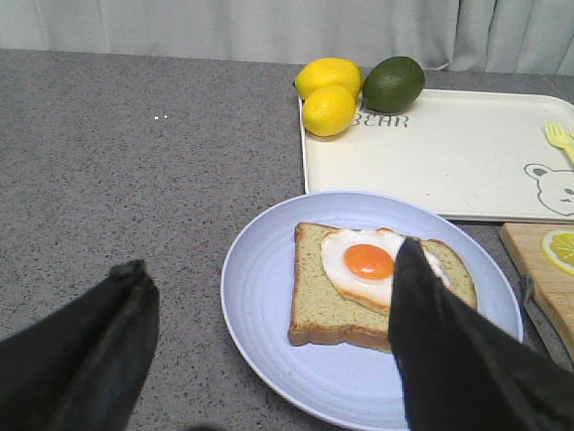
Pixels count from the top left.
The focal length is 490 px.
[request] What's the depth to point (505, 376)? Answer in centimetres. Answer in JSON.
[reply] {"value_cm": 7.6}
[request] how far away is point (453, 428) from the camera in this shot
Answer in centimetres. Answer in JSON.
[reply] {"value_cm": 9.0}
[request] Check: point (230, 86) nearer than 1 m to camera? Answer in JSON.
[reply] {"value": true}
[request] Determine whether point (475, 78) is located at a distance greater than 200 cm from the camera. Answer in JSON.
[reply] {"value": false}
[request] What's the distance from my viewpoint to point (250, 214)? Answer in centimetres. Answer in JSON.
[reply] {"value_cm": 47.6}
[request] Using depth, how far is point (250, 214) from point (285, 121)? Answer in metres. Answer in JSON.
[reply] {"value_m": 0.183}
